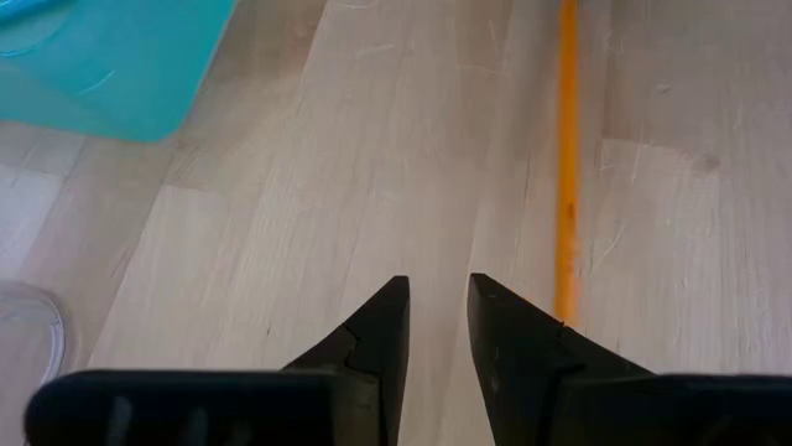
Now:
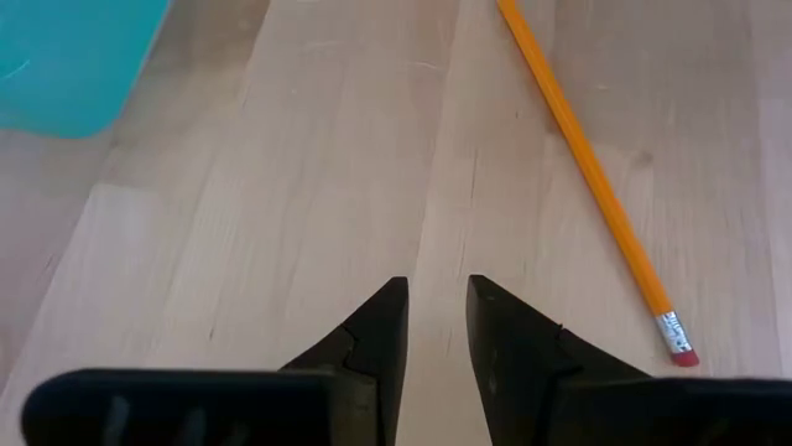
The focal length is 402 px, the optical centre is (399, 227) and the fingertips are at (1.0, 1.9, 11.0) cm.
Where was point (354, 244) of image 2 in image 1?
[407, 245]
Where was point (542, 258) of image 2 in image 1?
[599, 262]
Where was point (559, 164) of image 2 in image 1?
[617, 167]
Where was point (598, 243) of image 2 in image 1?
[658, 249]
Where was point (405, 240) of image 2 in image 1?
[458, 242]
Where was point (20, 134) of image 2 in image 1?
[100, 139]
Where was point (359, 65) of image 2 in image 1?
[411, 68]
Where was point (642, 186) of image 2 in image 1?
[707, 190]
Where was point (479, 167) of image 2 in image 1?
[533, 169]
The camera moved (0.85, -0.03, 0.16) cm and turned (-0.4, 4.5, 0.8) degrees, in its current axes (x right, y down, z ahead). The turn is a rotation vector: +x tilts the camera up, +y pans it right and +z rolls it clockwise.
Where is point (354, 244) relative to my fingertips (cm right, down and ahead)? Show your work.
Match in image 1: (407, 245)
Lens distortion: small
Corrected for the turn = (407, 245) rotated by (0.4, -4.5, -0.8) degrees = (376, 242)
Disparity in x = 376 − 354 = 22 px
Pixels from centre = 376 − 399 = -23 px
Depth = (focal length × move right − pixels from centre × move ahead) ÷ disparity = (402 × 0.85 − (-23) × 0.16) ÷ 22 = (341.7 − (-3.68)) ÷ 22 = 345.38 ÷ 22 = 15.7 cm
Right of the camera = (x − centre x) × depth ÷ focal length = (354 − 399) × 15.7 ÷ 402 = -1.8 cm
Down from the camera = (y − centre y) × depth ÷ focal length = (244 − 227) × 15.7 ÷ 402 = 0.7 cm
From the fingertips = (right, down, depth) − fingertips = (-1.8, 0.7, 15.7) − (1.0, 1.9, 11.0) = (-2.8, -1.2, 4.7) cm
Would the fingertips close on that exact spot? no
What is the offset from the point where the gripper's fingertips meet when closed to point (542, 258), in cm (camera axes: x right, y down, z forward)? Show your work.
Match in image 1: (599, 262)
Lens distortion: small
Corrected for the turn = (599, 262) rotated by (0.4, -4.5, -0.8) degrees = (561, 256)
Disparity in x = 561 − 542 = 19 px
Pixels from centre = 561 − 399 = 162 px
Depth = (focal length × move right − pixels from centre × move ahead) ÷ disparity = (402 × 0.85 − 162 × 0.16) ÷ 19 = (341.7 − 25.92) ÷ 19 = 315.78 ÷ 19 = 16.6 cm
Right of the camera = (x − centre x) × depth ÷ focal length = (542 − 399) × 16.6 ÷ 402 = 5.9 cm
Down from the camera = (y − centre y) × depth ÷ focal length = (258 − 227) × 16.6 ÷ 402 = 1.3 cm
From the fingertips = (right, down, depth) − fingertips = (5.9, 1.3, 16.6) − (1.0, 1.9, 11.0) = (4.9, -0.6, 5.6) cm
Would the fingertips close on that exact spot? no
